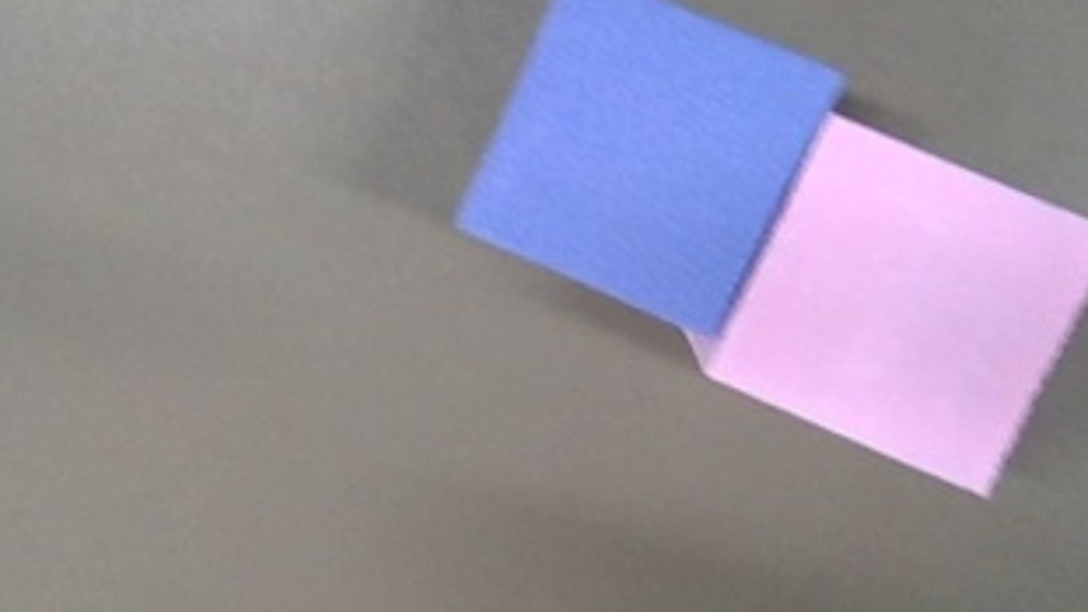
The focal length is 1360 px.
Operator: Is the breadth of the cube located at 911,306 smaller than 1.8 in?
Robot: No.
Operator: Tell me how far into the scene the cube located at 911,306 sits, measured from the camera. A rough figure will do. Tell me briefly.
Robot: Depth: 11 in.
